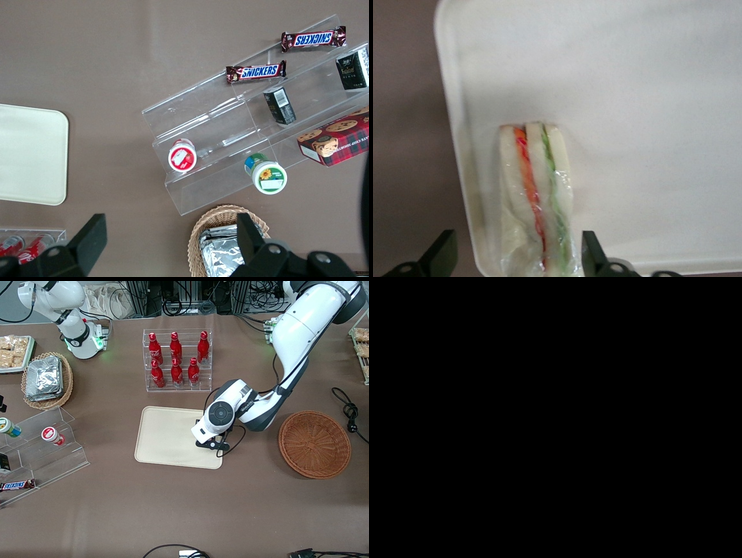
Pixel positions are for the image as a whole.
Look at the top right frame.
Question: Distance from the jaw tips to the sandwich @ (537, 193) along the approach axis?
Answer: 2.1 centimeters

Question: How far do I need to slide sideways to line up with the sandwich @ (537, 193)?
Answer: right: 1.1 centimeters

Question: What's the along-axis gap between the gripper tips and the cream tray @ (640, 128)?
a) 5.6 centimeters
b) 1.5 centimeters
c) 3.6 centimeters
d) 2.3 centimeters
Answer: a

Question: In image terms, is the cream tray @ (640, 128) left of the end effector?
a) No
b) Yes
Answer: a

